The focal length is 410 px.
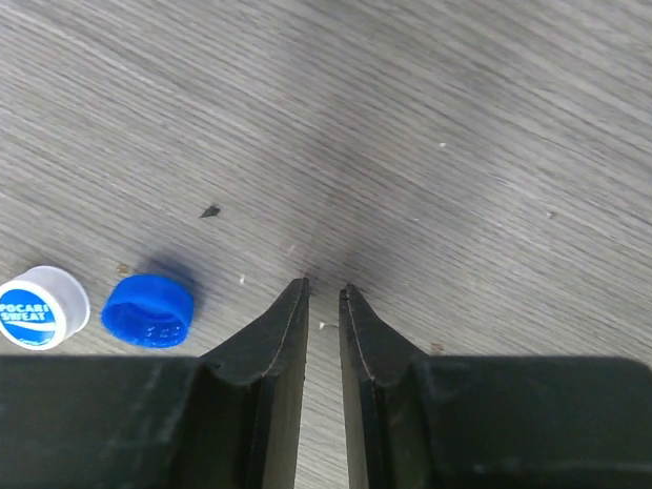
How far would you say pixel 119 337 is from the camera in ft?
0.48

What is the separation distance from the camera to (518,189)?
0.13 meters

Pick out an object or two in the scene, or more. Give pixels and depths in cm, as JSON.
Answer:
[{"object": "dark blue cap", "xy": [147, 310], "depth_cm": 15.1}]

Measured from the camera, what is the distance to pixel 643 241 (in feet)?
0.43

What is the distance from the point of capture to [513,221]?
13.5cm

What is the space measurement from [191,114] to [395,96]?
67mm

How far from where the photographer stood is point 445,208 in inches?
5.38

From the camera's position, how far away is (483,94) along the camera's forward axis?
124mm

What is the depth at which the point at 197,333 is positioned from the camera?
164 mm

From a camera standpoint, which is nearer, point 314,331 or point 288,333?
point 288,333

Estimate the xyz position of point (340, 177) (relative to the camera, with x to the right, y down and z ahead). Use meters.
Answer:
(0.005, -0.022, 0.138)

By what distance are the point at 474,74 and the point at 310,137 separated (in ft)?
0.18

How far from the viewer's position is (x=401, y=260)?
14.4 cm

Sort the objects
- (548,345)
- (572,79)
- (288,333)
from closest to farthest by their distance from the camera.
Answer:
(288,333) → (572,79) → (548,345)

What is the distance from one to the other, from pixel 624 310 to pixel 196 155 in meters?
0.16

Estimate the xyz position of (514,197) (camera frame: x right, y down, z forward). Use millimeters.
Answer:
(61, -15, 132)

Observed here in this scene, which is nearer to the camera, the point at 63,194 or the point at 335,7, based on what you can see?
the point at 335,7

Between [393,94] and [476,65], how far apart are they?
0.03 m
